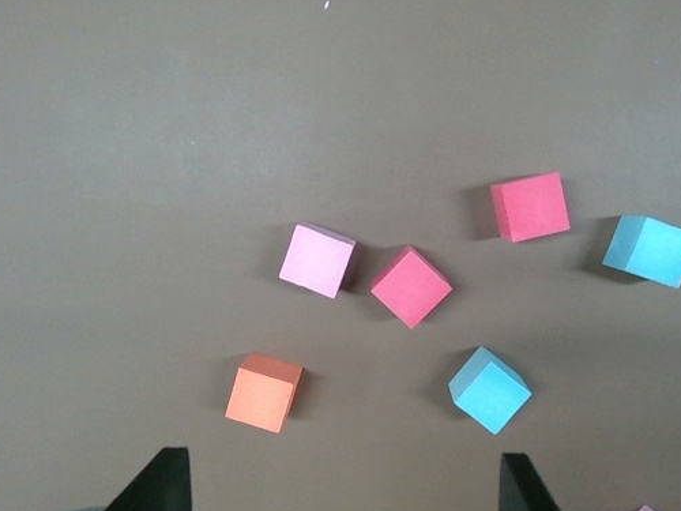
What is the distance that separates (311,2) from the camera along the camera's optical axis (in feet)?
1.881

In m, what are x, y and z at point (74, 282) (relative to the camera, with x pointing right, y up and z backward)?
(-0.308, -0.033, -0.634)

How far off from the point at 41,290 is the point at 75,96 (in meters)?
0.226

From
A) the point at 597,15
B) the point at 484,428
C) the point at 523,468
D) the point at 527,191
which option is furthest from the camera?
the point at 484,428

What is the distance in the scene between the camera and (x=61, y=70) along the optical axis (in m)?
0.605

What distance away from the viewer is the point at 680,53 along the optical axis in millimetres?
546

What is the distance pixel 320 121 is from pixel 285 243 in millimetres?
140

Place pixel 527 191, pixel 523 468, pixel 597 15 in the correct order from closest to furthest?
pixel 523 468 < pixel 527 191 < pixel 597 15

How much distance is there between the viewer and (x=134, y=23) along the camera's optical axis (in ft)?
1.943

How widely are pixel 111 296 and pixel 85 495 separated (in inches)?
10.26

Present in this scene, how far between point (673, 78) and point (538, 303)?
0.282 meters

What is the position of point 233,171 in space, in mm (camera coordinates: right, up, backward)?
(-118, 93, -602)

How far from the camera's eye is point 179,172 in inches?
23.91

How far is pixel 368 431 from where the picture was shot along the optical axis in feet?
2.054

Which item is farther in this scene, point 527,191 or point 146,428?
point 146,428

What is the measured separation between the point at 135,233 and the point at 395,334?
1.047 ft

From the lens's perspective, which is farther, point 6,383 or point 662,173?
point 6,383

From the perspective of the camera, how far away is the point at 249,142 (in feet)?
1.958

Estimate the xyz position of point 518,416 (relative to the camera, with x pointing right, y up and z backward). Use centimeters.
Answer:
(21.3, -19.2, -60.9)

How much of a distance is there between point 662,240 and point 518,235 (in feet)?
0.495

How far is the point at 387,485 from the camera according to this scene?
24.90 inches

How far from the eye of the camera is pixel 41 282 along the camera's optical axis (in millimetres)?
637

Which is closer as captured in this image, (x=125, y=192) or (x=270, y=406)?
(x=270, y=406)
